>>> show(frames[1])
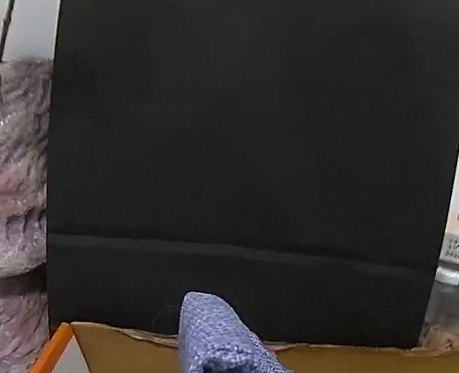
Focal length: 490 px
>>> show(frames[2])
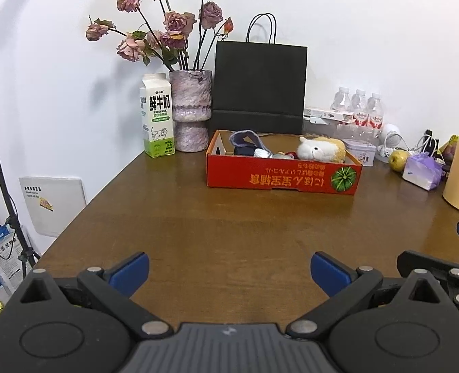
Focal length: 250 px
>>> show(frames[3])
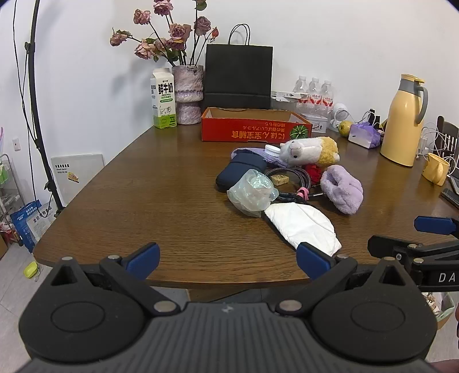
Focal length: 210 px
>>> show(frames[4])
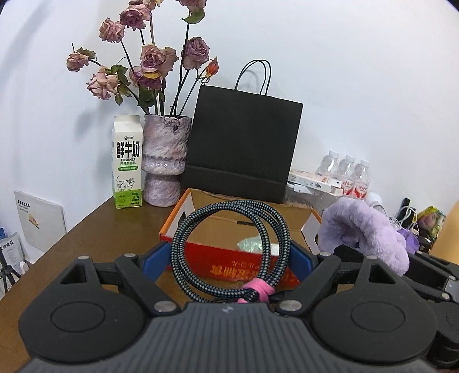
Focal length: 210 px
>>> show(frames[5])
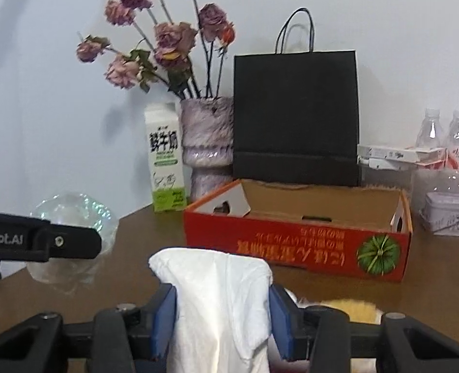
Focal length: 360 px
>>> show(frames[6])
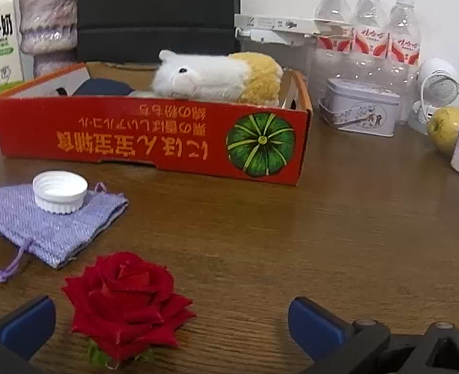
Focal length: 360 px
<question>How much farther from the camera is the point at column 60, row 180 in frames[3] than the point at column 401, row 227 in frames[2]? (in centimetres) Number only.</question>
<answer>64</answer>
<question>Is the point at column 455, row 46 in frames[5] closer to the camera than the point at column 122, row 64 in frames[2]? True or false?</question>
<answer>True</answer>
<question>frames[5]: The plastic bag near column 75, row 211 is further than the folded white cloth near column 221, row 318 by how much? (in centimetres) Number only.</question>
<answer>9</answer>
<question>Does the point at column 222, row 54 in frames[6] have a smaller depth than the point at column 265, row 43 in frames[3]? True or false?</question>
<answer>True</answer>
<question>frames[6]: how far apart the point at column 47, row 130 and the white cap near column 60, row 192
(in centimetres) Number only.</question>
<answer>13</answer>
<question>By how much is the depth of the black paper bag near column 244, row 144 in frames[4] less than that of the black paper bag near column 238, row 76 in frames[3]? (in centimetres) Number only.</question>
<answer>22</answer>
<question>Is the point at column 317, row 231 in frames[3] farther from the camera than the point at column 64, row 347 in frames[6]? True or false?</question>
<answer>True</answer>
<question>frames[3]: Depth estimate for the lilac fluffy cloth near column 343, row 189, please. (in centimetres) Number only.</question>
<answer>29</answer>
